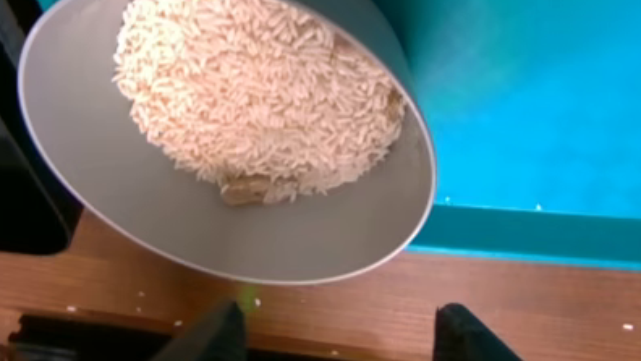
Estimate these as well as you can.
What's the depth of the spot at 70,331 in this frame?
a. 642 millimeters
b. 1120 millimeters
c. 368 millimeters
c.
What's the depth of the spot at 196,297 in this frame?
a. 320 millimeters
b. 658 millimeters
a.
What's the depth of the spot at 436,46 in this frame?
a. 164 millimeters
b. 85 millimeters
a.
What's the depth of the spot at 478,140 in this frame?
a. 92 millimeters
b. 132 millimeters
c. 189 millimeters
c.
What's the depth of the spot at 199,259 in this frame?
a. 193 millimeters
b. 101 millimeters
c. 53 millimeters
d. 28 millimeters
a.
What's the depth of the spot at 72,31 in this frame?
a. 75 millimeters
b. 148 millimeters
b.
